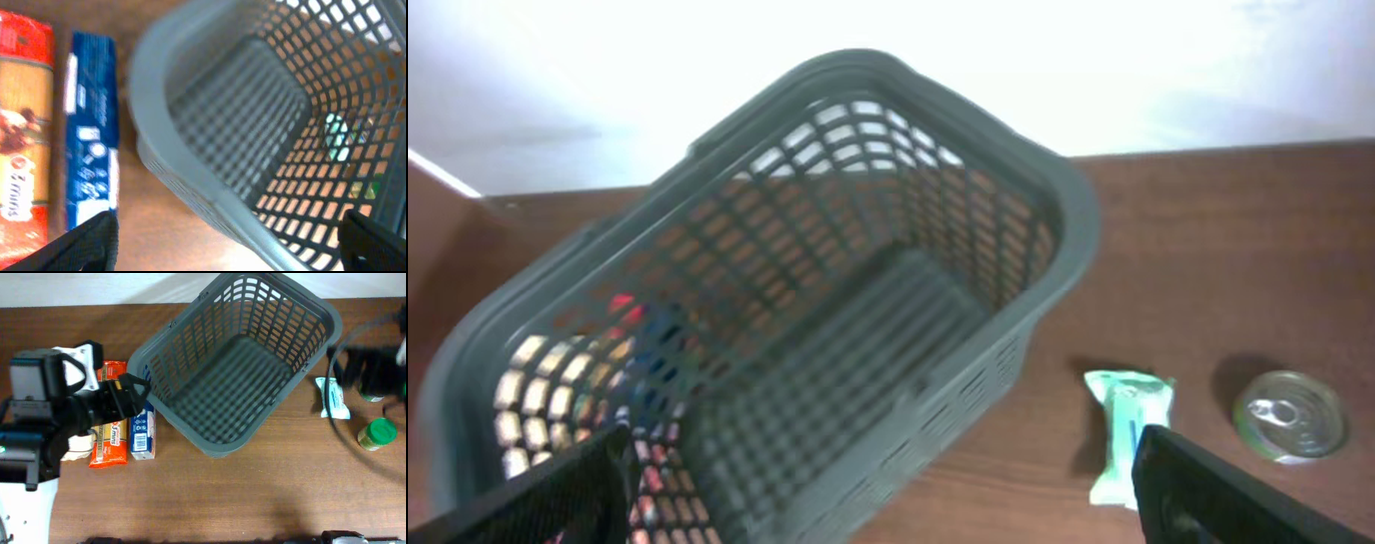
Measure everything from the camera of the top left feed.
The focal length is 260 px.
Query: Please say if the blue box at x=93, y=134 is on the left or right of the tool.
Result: left
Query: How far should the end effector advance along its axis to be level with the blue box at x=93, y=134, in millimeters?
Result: 213 mm
